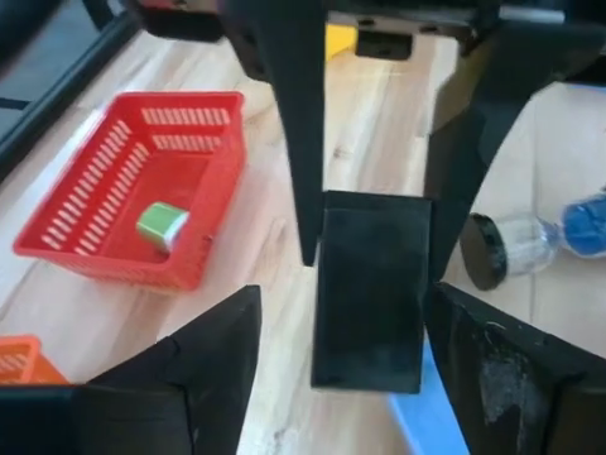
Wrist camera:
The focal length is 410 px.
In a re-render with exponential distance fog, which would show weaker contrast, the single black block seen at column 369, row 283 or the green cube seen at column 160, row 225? The green cube.
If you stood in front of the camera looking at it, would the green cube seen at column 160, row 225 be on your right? Yes.
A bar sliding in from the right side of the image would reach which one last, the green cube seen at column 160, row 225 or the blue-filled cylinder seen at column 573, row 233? The green cube.
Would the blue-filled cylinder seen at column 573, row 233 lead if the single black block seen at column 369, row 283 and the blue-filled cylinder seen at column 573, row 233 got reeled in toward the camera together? No.
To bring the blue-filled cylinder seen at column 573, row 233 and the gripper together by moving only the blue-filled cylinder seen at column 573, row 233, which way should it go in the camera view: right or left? Left.
